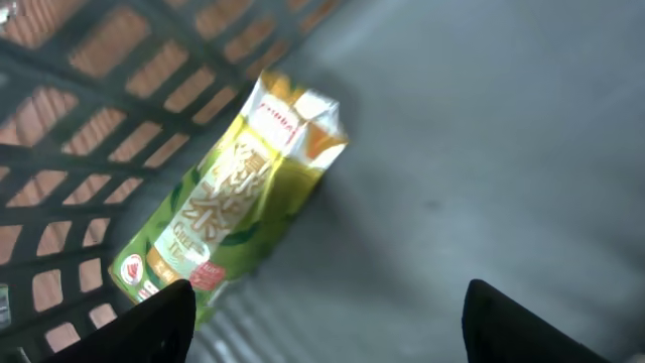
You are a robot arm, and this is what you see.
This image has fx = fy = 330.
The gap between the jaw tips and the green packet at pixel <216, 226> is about 7.4 cm.
